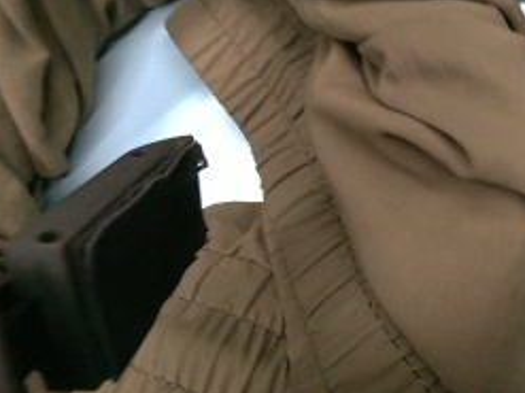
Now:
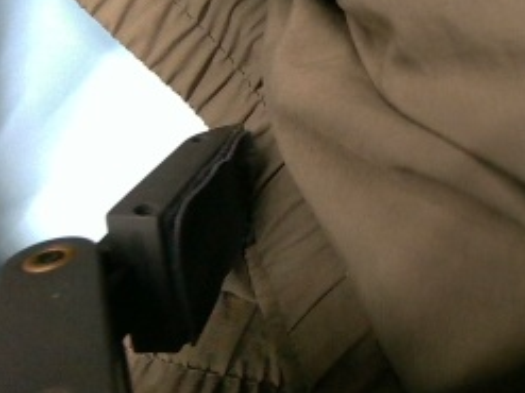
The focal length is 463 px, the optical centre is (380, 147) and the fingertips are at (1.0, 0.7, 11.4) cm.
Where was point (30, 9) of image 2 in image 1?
[146, 56]
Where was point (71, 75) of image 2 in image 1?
[164, 104]
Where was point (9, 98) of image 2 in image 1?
[113, 119]
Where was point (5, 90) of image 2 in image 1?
[112, 112]
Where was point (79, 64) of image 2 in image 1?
[173, 97]
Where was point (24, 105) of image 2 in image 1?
[123, 124]
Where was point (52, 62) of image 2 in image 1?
[153, 94]
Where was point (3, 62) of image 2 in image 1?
[116, 91]
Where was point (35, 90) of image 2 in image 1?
[135, 114]
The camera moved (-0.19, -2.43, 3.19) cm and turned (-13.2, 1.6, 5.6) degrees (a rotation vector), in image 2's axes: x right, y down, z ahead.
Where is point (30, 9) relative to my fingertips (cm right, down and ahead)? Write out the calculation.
In image 1: (146, 56)
Lens distortion: small
Without the rotation = (146, 56) rotated by (13.2, -1.6, -5.6) degrees = (98, -37)
Shift in x = 98 - 30 = 68 px
Pixels from centre = 98 - 380 = -282 px
Depth = (focal length * move right - pixels from centre * move ahead) / shift = (463 * (-0.19) - (-282) * 3.19) / 68 = (-87.97 - (-899.58)) / 68 = 811.61 / 68 = 11.9 cm
Right of the camera = (x - centre x) * depth / focal length = (30 - 380) * 11.9 / 463 = -9.0 cm
Down from the camera = (y - centre y) * depth / focal length = (9 - 147) * 11.9 / 463 = -3.5 cm
Offset = (right, down, depth) - fingertips = (-9.0, -3.5, 11.9) - (1.0, 0.7, 11.4) = (-10.0, -4.2, 0.5) cm
Between the fingers? no
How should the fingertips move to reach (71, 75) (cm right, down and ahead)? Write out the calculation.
In image 1: (164, 104)
Lens distortion: small
Without the rotation = (164, 104) rotated by (13.2, -1.6, -5.6) degrees = (129, 15)
Shift in y = 15 - 75 = -60 px
Pixels from centre = 15 - 147 = -132 px
Depth = (focal length * move down - pixels from centre * move ahead) / shift = (463 * (-2.43) - (-132) * 3.19) / (-60) = (-1125.09 - (-421.08)) / (-60) = -704.01 / (-60) = 11.7 cm
Right of the camera = (x - centre x) * depth / focal length = (71 - 380) * 11.7 / 463 = -7.8 cm
Down from the camera = (y - centre y) * depth / focal length = (75 - 147) * 11.7 / 463 = -1.8 cm
Offset = (right, down, depth) - fingertips = (-7.8, -1.8, 11.7) - (1.0, 0.7, 11.4) = (-8.8, -2.5, 0.3) cm
Between the fingers? no
